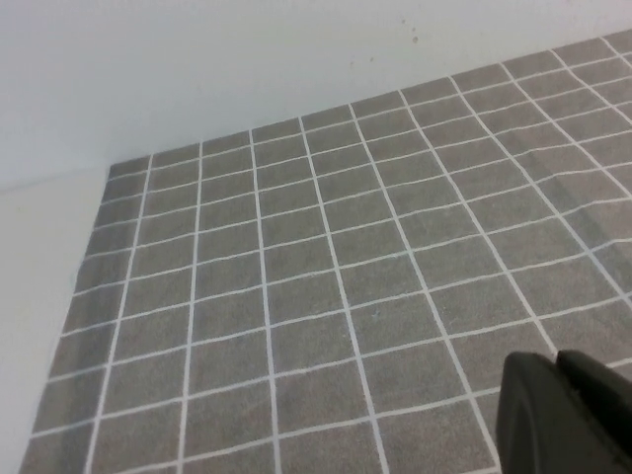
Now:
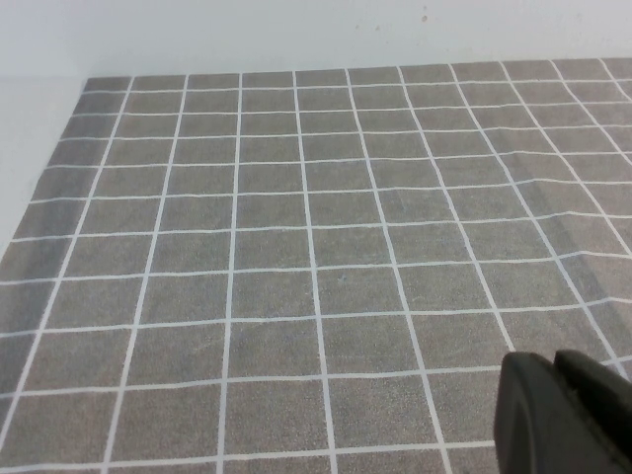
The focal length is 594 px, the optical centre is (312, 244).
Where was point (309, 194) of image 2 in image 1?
[332, 234]
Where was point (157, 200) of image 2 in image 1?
[189, 270]
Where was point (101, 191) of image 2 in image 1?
[137, 271]
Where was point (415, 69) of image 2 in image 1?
[416, 89]
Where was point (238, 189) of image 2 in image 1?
[263, 243]
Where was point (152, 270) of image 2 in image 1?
[194, 339]
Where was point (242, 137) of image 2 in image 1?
[260, 192]
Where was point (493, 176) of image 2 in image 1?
[511, 179]
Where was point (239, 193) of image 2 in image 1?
[265, 247]
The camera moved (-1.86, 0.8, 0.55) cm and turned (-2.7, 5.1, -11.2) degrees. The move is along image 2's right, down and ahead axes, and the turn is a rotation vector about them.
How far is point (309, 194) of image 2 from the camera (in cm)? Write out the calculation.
In image 1: (332, 234)
Lens distortion: small
With the camera's turn undone = (332, 234) rotated by (2.7, -5.1, 11.2) degrees = (284, 205)
Shift in x = 284 - 309 = -25 px
Pixels from centre = 284 - 312 = -28 px
Depth = (focal length * move right - pixels from centre * move ahead) / shift = (594 * (-1.86) - (-28) * 0.55) / (-25) = (-1104.84 - (-15.4)) / (-25) = -1089.44 / (-25) = 43.6 cm
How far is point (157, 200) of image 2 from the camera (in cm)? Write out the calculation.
In image 1: (189, 270)
Lens distortion: small
With the camera's turn undone = (189, 270) rotated by (2.7, -5.1, 11.2) degrees = (133, 212)
Shift in x = 133 - 157 = -24 px
Pixels from centre = 133 - 312 = -179 px
Depth = (focal length * move right - pixels from centre * move ahead) / shift = (594 * (-1.86) - (-179) * 0.55) / (-24) = (-1104.84 - (-98.45)) / (-24) = -1006.39 / (-24) = 41.9 cm
